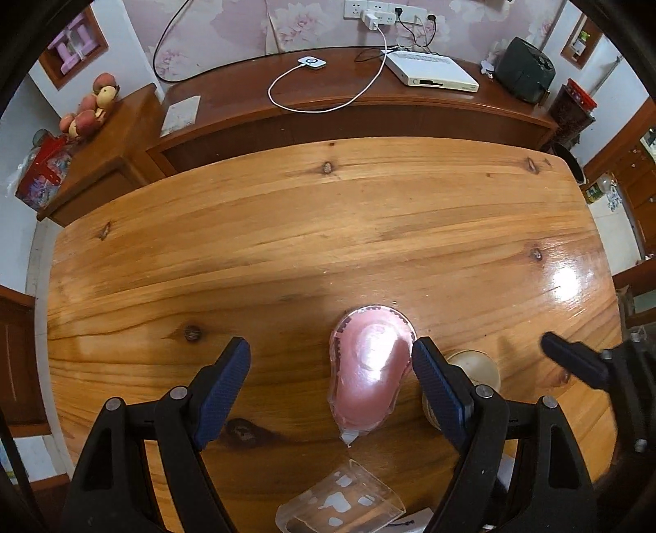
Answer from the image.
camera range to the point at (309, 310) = 145 mm
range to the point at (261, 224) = 160 mm
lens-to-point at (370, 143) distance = 181 mm
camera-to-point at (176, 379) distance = 130 mm
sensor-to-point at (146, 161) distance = 552 mm
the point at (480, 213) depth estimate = 168 mm
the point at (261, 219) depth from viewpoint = 161 mm
